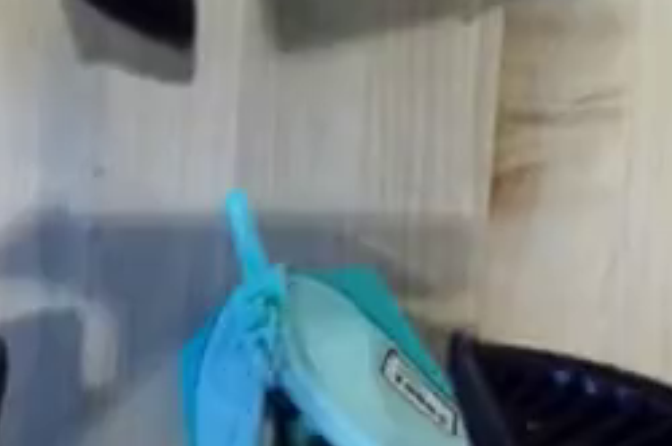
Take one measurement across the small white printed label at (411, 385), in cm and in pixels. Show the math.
Real size ≈ 3.1 cm
Endpoints: (386, 360), (456, 430)
Size in the image = √((456 - 386)² + (430 - 360)²) = 99 px
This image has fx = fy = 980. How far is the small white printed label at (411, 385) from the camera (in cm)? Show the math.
Distance from the camera = focal length · real size / size in the image = 980 · 3.1 / 99 = 30.7 cm
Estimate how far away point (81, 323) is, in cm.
34.9
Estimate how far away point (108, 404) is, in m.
0.351
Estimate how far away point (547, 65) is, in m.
0.348
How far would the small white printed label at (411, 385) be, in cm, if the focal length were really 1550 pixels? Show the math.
Distance from the camera = focal length · real size / size in the image = 1550 · 3.1 / 99 = 48.5 cm
